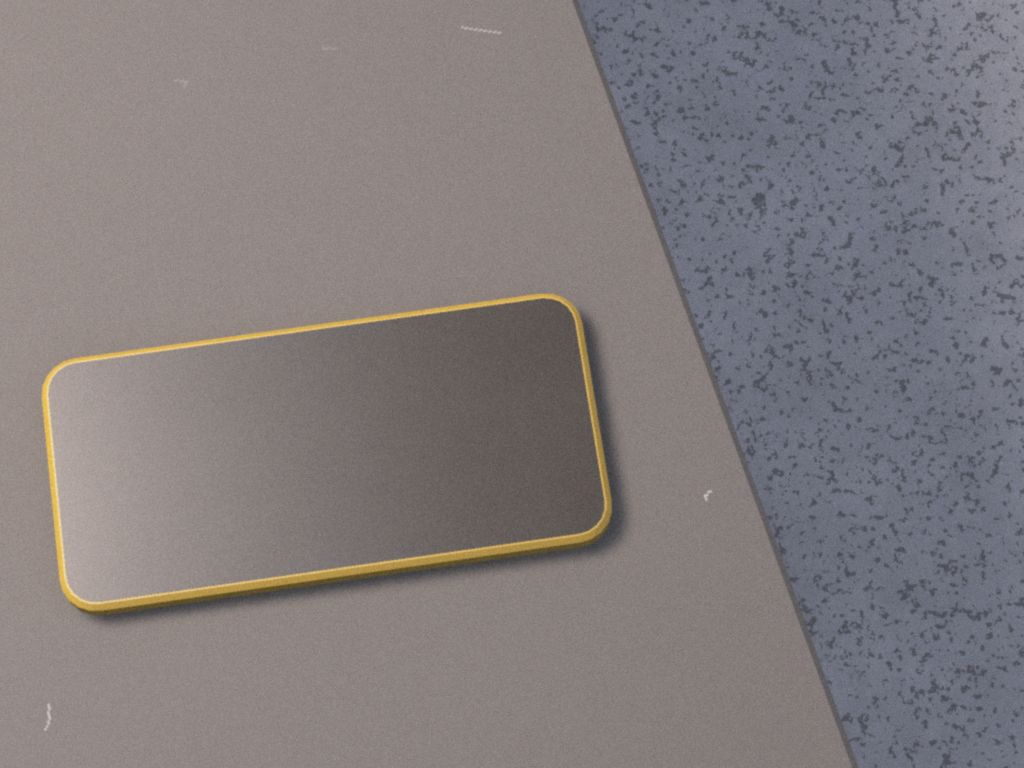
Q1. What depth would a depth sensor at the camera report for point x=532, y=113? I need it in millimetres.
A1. 840 mm

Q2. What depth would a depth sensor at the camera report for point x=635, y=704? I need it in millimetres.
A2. 783 mm

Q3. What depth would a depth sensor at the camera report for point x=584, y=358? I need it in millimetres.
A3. 807 mm

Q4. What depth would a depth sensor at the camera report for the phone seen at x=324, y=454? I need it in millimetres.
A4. 798 mm

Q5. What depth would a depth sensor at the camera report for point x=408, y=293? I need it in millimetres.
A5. 822 mm

